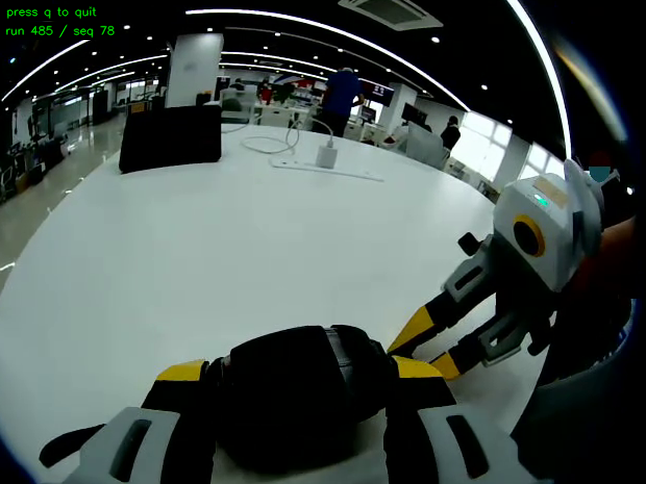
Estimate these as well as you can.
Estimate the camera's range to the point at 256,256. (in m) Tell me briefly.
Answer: 0.219 metres.
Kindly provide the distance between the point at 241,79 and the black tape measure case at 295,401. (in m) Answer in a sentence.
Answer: It comes to 6.517 metres.
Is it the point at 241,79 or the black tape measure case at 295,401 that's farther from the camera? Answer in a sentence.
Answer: The farther one is the point at 241,79.
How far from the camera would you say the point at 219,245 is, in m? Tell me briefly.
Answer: Close to 0.217 metres.
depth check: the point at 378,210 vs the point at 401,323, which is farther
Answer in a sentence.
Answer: The point at 378,210 is further.
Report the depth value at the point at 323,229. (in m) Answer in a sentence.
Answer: It's about 0.293 metres away.
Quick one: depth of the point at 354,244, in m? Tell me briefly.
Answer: Roughly 0.285 metres.
